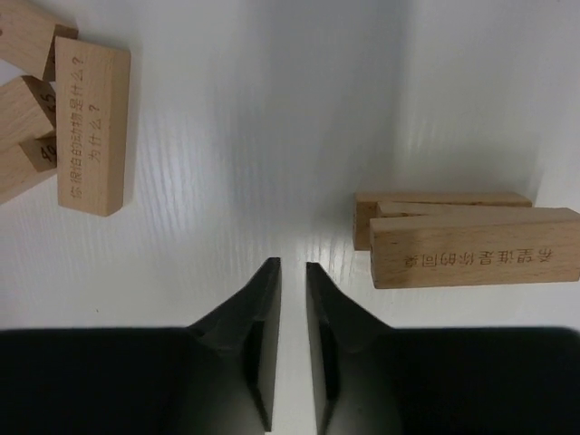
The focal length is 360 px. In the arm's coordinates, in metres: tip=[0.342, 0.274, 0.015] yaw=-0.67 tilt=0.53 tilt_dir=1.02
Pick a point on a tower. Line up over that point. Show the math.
Tower: pixel (467, 237)
Spot straight below the gripper: (294, 243)
Error right in the picture ≈ 0.066 m
Error up in the picture ≈ 0.022 m
Picture right, in the arm's axes = (cos(yaw), sin(yaw)) = (cos(-0.67), sin(-0.67)) = (0.784, -0.621)
Picture up, in the arm's axes = (-sin(yaw), cos(yaw)) = (0.621, 0.784)
Move = error right × picture right + error up × picture up = 0.066 × (0.784, -0.621) + 0.022 × (0.621, 0.784) = (0.065, -0.024) m
New position = tip + move = (0.342, 0.274) + (0.065, -0.024) = (0.407, 0.250) m
Distance to move = √(0.065² + (-0.024)²) = 0.069 m
Lined up to begin with (within 0.02 m)? 0.069 ≥ 0.02, so no
